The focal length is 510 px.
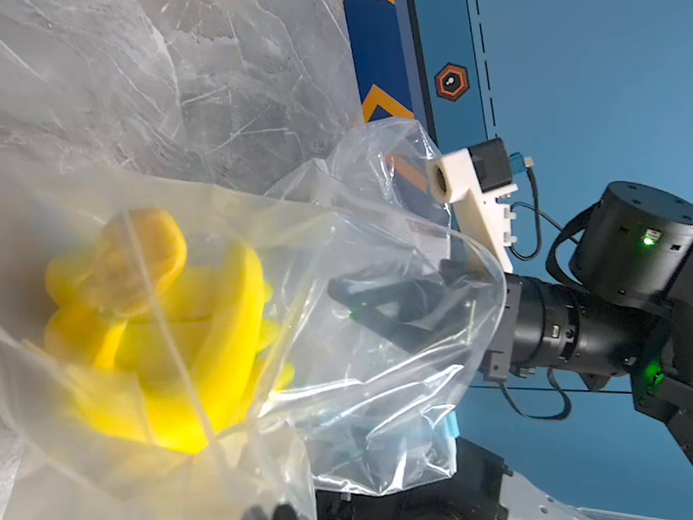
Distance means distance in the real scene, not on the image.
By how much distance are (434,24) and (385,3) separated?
0.246 feet

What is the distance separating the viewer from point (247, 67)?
1.451 feet

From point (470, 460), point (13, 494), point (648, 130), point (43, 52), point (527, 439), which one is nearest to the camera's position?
point (13, 494)

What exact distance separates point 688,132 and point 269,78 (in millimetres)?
481

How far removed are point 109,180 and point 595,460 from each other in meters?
0.755

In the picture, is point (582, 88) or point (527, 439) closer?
point (582, 88)

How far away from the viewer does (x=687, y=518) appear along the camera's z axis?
0.759m

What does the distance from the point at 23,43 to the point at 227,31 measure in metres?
0.199

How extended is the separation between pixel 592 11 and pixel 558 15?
0.112 feet

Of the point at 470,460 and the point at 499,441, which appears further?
the point at 499,441

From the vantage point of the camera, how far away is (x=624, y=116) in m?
0.654

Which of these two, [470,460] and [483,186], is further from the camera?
[470,460]

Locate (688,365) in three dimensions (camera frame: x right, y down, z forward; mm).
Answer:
(213, 62, 365)

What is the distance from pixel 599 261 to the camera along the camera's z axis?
371mm

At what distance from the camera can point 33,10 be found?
254 mm

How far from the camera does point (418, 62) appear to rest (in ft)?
2.354

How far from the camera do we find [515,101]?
2.265 feet

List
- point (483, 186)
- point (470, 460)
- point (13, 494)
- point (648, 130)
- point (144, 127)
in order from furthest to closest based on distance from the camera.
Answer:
point (648, 130), point (470, 460), point (483, 186), point (144, 127), point (13, 494)

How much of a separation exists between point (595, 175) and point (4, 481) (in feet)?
2.226

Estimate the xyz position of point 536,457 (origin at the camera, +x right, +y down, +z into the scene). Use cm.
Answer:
(27.1, 27.2, 81.6)

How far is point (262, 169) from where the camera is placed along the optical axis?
453mm

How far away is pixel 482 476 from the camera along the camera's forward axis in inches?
19.50

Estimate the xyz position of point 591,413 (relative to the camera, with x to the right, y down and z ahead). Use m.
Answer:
(0.326, 0.196, 0.766)
